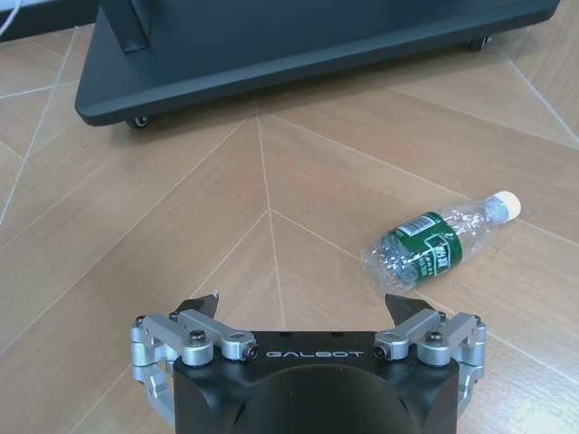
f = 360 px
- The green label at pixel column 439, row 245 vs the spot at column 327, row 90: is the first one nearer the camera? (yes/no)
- yes
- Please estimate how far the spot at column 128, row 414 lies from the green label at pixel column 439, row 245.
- Best guess: 34.5 cm.
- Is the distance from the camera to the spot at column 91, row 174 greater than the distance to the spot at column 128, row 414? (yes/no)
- yes
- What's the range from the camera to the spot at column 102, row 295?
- Roughly 42.1 cm.
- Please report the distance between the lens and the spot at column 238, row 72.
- The camera is 48.7 cm from the spot at column 238, row 72.
